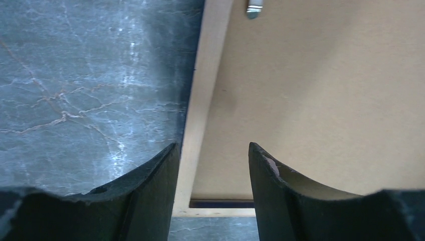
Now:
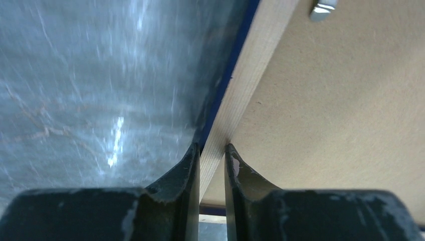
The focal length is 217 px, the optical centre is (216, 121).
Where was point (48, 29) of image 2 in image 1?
[69, 14]
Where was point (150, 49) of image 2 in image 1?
[154, 25]
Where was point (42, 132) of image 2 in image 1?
[60, 117]
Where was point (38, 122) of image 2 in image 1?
[56, 106]
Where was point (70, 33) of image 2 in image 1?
[87, 15]
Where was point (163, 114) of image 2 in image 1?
[168, 88]
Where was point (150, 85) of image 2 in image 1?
[155, 59]
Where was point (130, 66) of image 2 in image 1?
[137, 43]
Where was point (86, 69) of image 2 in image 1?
[100, 48]
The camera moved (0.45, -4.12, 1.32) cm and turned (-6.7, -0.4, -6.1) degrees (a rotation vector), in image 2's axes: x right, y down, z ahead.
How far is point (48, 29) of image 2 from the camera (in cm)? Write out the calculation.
Match in image 1: (69, 14)
Lens distortion: small
Corrected for the turn = (69, 14) rotated by (6.7, 0.4, 6.1) degrees = (75, -36)
Parallax in y = -36 − 29 = -65 px
Pixels from centre = -36 − 121 = -157 px
Depth = (focal length × move down − pixels from centre × move ahead) / parallax = (217 × (-4.12) − (-157) × 1.32) / (-65) = (-894.04 − (-207.24)) / (-65) = -686.8 / (-65) = 10.6 cm
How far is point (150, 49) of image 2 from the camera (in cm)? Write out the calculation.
Match in image 1: (154, 25)
Lens distortion: small
Corrected for the turn = (154, 25) rotated by (6.7, 0.4, 6.1) degrees = (164, -13)
Parallax in y = -13 − 49 = -62 px
Pixels from centre = -13 − 121 = -134 px
Depth = (focal length × move down − pixels from centre × move ahead) / parallax = (217 × (-4.12) − (-134) × 1.32) / (-62) = (-894.04 − (-176.88)) / (-62) = -717.16 / (-62) = 11.6 cm
